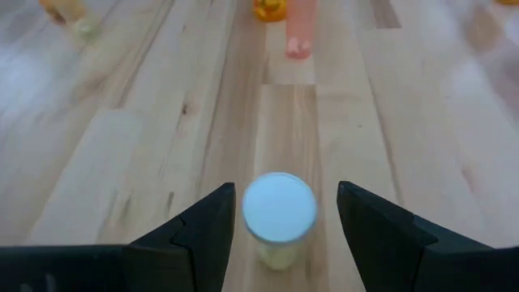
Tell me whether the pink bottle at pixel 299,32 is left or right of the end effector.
right
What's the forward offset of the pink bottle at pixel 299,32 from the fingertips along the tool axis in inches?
roughly 5.5 inches
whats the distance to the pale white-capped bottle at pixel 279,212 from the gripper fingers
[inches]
roughly 0.7 inches
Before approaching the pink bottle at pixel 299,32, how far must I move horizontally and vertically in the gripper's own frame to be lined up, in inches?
right: 0.8 inches, up: 2.8 inches
